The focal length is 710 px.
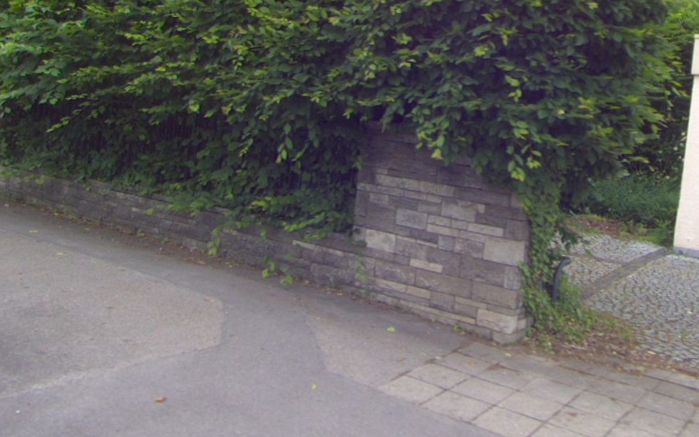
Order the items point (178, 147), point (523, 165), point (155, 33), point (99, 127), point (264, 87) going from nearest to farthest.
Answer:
point (523, 165)
point (264, 87)
point (155, 33)
point (178, 147)
point (99, 127)

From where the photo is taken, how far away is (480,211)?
16.9 ft

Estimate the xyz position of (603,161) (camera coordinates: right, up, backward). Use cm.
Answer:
(187, 40, -500)

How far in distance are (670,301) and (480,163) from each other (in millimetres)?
3566

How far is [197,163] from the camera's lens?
7408 mm

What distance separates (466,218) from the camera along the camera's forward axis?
5197mm

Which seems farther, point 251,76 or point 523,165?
point 251,76

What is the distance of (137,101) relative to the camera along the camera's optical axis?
7.14 m

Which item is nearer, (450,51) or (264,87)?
(450,51)

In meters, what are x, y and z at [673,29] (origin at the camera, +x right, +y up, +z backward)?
(2.51, 1.41, -5.13)

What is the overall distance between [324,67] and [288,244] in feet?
4.98

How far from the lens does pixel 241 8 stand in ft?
18.4

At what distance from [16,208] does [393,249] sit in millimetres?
5047

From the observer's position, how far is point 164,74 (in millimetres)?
6040

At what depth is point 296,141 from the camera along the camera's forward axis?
6.34 metres

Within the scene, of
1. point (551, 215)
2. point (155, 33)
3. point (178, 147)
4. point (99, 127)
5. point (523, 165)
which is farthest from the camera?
point (99, 127)

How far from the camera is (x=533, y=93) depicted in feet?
14.4

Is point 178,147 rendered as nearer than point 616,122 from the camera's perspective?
No

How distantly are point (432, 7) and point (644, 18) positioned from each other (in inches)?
66.9

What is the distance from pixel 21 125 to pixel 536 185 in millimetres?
6838

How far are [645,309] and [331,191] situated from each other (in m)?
3.24

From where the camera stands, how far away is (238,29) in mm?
5624

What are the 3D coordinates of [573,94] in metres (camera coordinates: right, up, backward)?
(1.48, 0.78, -4.47)
